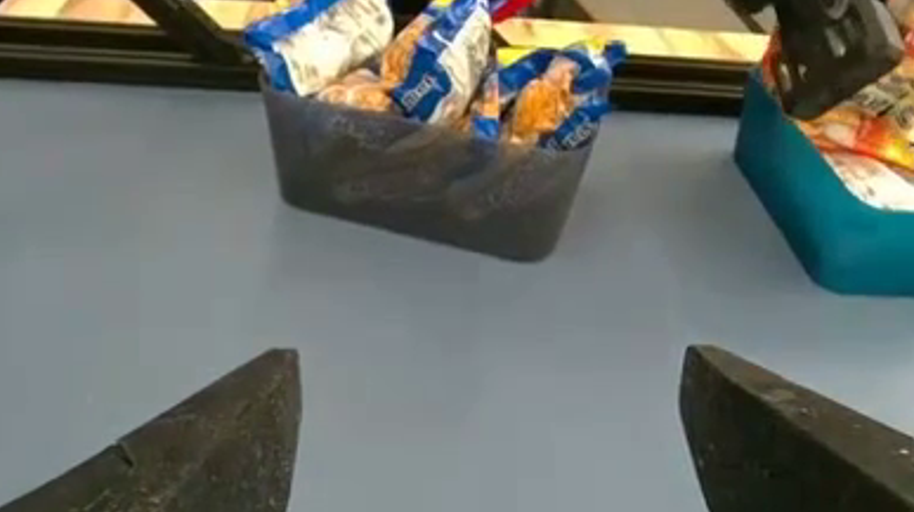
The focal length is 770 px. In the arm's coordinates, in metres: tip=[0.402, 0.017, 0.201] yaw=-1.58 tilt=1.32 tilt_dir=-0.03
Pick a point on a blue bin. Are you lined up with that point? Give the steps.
Blue bin: pixel (891, 215)
Going straight down, the gripper lands: below the image
Gap right in the image ≈ 0.247 m
Gap up in the image ≈ 0.275 m
Image right, in the arm's axes = (cos(yaw), sin(yaw)) = (cos(-1.58), sin(-1.58)) = (-0.009, -1.000)
Image up, in the arm's axes = (-sin(yaw), cos(yaw)) = (1.000, -0.009)
Move = gap right · image right + gap up · image up = 0.247 · (-0.009, -1.000) + 0.275 · (1.000, -0.009) = (0.273, -0.249) m
Goal = tip + move = (0.402, 0.017) + (0.273, -0.249) = (0.675, -0.232) m
Length of the move = √(0.273² + (-0.249)²) = 0.369 m
Lined up (within 0.02 m)? 0.369 ≥ 0.02, so no
